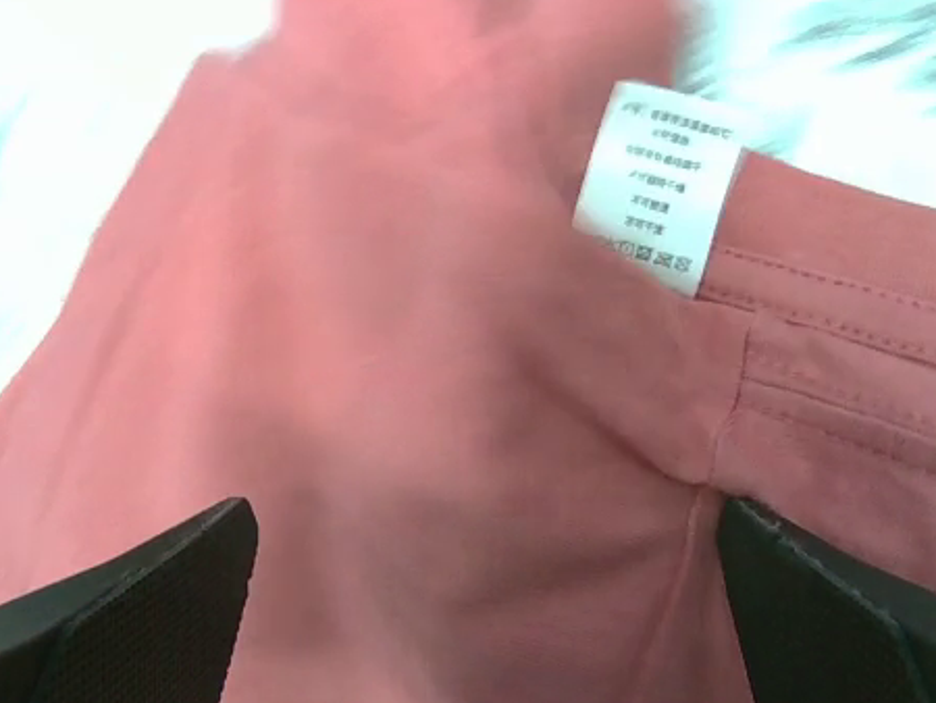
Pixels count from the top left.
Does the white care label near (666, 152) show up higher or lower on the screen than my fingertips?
higher
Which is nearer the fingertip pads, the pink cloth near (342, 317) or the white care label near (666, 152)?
the pink cloth
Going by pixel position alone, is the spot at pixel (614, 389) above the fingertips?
yes
